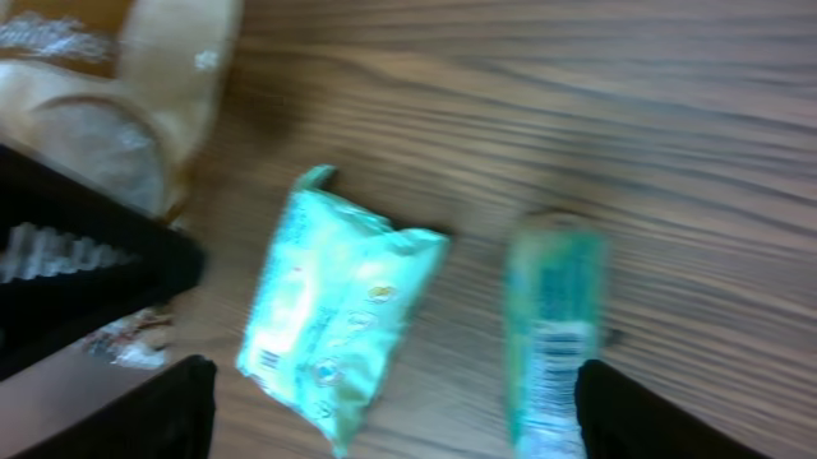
Counting only the direction the gripper points, the mint-green packet seen at (350, 268) is ahead of the jaw tips by 0.075m.
The lateral offset of the mint-green packet seen at (350, 268) from the gripper fingertips is 0.023m to the left.
